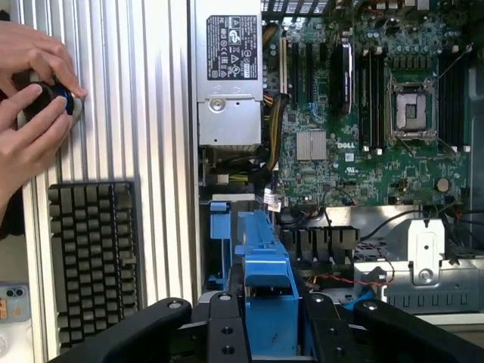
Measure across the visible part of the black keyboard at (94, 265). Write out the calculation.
True span ≈ 12.0 cm
Endpoints: (54, 268), (137, 262)
Apparent span = √((137 - 54)² + (268 - 262)²) = 83 px
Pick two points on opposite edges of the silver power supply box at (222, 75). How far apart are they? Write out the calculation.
True span ≈ 6.4 cm
Endpoints: (198, 75), (262, 75)
Apparent span = 262 - 198 = 64 px
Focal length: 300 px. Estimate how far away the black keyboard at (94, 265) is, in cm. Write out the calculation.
Distance = focal length × true span / apparent span = 300 × 12.0 / 83 = 43.4 cm
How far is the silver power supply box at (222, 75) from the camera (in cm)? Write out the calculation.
Distance = focal length × true span / apparent span = 300 × 6.4 / 64 = 30.0 cm
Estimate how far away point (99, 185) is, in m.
0.439
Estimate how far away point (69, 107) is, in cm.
43.6
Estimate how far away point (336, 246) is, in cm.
38.2
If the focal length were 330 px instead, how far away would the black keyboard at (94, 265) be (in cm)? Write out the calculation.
Distance = focal length × true span / apparent span = 330 × 12.0 / 83 = 47.7 cm
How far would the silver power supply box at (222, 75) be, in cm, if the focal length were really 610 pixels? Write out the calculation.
Distance = focal length × true span / apparent span = 610 × 6.4 / 64 = 61.0 cm
